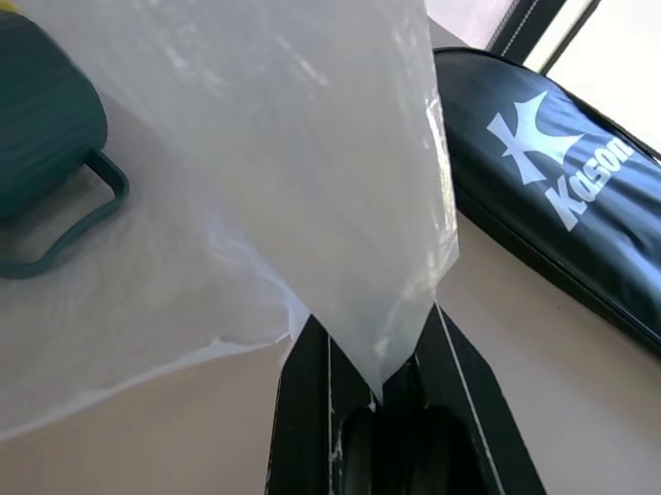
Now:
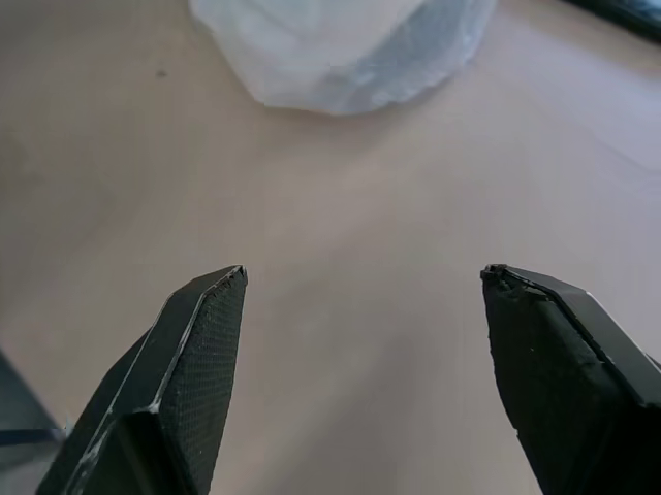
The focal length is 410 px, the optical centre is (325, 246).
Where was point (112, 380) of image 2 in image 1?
on the gripper
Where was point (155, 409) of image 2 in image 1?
on the gripper
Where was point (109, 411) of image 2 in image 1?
on the gripper
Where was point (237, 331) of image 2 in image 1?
on the gripper
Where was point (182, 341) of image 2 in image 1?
on the gripper
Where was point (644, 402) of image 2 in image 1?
on the gripper
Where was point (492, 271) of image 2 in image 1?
on the gripper
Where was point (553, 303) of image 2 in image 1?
on the gripper
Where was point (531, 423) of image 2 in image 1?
on the gripper
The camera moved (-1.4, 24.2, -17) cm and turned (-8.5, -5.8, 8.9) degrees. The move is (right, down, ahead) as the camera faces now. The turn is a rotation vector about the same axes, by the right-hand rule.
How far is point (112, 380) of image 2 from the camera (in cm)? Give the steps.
Same point in image 1: it moves with the camera, so can't triangulate
Depth by eye ≈ 6.0 cm
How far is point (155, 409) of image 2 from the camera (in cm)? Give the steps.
Same point in image 1: it moves with the camera, so can't triangulate
Depth by eye ≈ 5.6 cm
